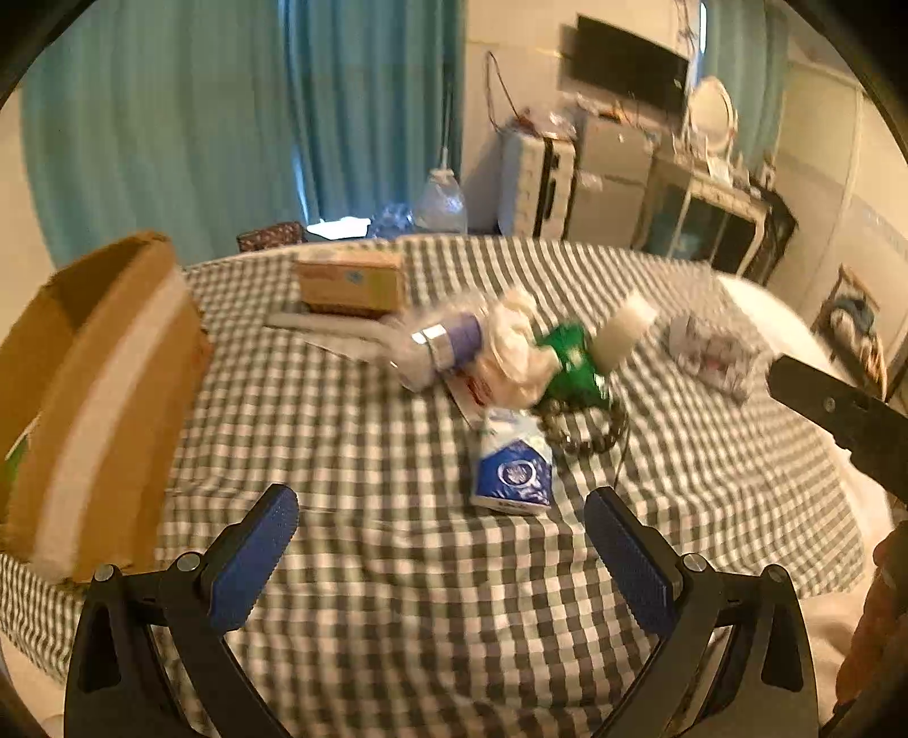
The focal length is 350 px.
Operator: Which one is more in the foreground, the tissue pack near <515, 455> or the cardboard box near <348, 280>?
Robot: The tissue pack.
Operator: How wide does the hand have to open to take the tissue pack near <515, 455>, in mm? A rough figure will do.
Robot: 47 mm.
